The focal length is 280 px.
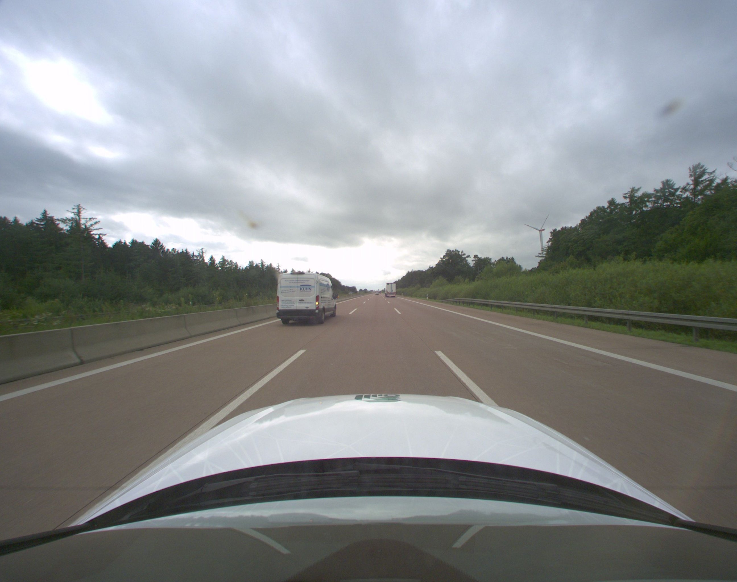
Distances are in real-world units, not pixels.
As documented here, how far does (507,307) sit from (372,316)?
467 inches

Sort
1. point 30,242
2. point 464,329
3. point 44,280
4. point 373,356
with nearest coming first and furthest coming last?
1. point 373,356
2. point 464,329
3. point 44,280
4. point 30,242

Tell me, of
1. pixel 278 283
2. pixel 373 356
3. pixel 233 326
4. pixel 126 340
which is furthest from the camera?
pixel 233 326

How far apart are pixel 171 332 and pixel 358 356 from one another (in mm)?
6627

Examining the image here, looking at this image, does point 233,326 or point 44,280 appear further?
point 44,280

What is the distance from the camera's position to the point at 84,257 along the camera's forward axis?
2733 inches

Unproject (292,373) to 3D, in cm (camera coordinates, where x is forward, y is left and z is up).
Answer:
(527, 156, -159)

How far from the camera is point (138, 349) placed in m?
7.53

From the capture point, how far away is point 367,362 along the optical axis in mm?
6003

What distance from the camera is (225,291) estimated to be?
261 ft

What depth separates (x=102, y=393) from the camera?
14.1ft

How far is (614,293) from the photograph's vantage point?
14873 mm

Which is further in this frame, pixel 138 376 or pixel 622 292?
pixel 622 292

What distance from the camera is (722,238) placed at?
37.8 meters

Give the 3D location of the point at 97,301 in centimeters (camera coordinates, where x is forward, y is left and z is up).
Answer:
(3966, 3974, -167)

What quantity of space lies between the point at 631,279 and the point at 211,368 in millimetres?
18977

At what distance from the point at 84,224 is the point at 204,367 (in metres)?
96.4

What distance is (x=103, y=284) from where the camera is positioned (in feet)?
147

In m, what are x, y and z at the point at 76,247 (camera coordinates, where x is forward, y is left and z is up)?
(69.25, 74.54, 10.44)

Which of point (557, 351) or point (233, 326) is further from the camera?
point (233, 326)

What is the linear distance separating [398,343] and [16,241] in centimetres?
11391

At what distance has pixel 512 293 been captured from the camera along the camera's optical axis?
24445mm

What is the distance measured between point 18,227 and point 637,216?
544ft
